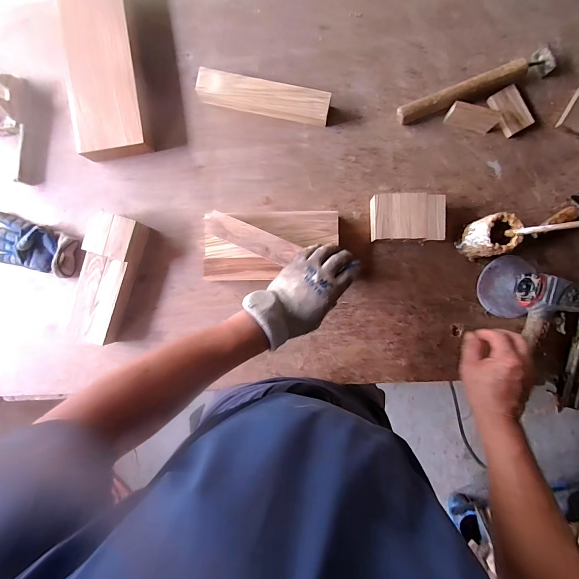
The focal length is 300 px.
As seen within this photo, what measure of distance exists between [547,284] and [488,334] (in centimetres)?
14.3

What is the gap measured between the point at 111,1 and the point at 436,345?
0.89 meters

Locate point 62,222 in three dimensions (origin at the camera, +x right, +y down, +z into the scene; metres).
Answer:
(-0.479, -0.143, 0.634)

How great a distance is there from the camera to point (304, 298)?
15.85 inches

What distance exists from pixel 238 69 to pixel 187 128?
15.3cm

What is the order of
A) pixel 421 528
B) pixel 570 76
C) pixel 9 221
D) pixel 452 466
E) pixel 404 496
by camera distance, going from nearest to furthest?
pixel 421 528 < pixel 404 496 < pixel 570 76 < pixel 9 221 < pixel 452 466

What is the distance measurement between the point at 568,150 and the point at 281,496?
2.472ft

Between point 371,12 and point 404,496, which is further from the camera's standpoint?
point 371,12

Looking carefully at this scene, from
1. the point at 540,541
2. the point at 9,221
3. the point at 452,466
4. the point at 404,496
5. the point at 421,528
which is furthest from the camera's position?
the point at 452,466

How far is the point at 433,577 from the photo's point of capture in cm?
19.4

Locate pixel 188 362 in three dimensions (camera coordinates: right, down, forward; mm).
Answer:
(-117, 84, 346)

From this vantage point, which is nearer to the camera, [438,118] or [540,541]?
[540,541]

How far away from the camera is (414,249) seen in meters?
0.59

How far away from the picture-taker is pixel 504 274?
562 mm

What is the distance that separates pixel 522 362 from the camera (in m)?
0.42

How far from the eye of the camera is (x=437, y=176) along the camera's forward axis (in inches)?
22.62

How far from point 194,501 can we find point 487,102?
737 millimetres

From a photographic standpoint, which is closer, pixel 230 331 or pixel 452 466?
pixel 230 331

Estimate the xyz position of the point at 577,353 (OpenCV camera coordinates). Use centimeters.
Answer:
(51.7, 11.6, 53.9)

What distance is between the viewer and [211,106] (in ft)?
1.95

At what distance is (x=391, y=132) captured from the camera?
580mm

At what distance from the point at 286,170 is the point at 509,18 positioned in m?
0.48

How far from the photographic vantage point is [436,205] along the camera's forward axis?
0.54 meters
